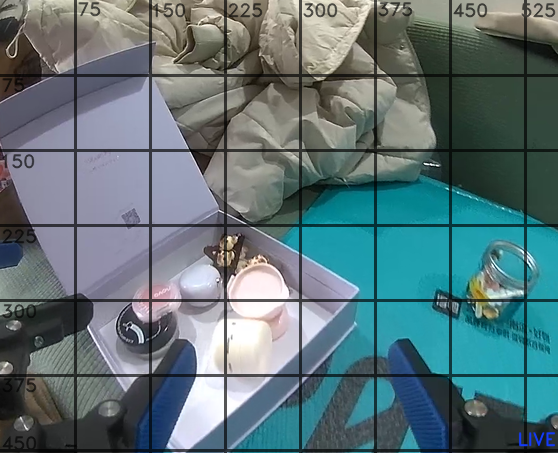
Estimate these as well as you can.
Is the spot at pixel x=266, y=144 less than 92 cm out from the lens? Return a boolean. True
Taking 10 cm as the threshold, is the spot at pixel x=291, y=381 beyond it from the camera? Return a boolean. True
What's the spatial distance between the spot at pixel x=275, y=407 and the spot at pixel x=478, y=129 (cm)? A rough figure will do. roughly 58 cm
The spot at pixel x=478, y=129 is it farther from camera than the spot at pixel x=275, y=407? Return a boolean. True
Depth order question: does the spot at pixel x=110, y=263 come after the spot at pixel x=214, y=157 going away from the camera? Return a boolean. False
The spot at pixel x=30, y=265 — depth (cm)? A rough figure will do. Approximately 43 cm.
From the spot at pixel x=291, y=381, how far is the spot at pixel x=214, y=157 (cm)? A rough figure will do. It's about 34 cm.
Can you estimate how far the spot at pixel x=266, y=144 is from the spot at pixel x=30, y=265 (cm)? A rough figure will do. It's about 44 cm.
